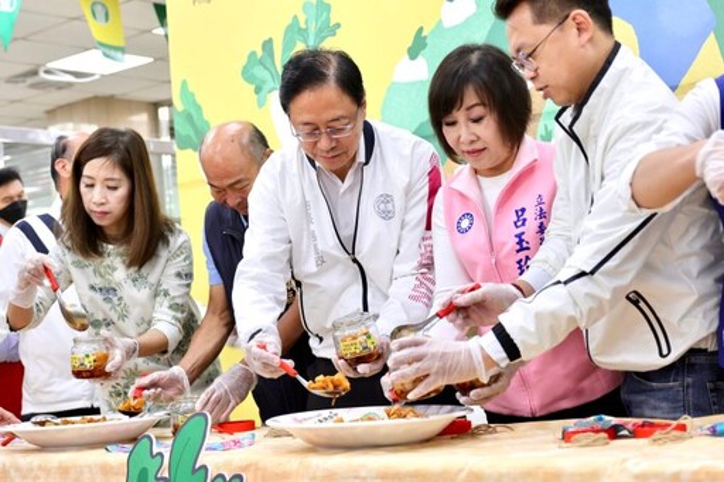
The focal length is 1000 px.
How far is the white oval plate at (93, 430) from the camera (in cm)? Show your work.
Endpoints: (0, 432), (161, 420)
Real size ≈ 32.6 cm
Size in the image = √((161 − 0)² + (432 − 420)²) = 161 px
Depth = focal length × real size ÷ size in the image = 1000 × 32.6 ÷ 161 = 202.5 cm
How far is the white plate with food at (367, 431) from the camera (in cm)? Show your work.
Endpoints: (266, 425), (469, 413)
Real size ≈ 32.1 cm
Size in the image = √((469 − 266)² + (425 − 413)²) = 203 px
Depth = focal length × real size ÷ size in the image = 1000 × 32.1 ÷ 203 = 158.1 cm
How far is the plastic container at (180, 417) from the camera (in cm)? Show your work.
Endpoints: (196, 398), (170, 427)
Real size ≈ 8.1 cm
Size in the image = √((196 − 170)² + (427 − 398)²) = 39 px
Depth = focal length × real size ÷ size in the image = 1000 × 8.1 ÷ 39 = 207.7 cm
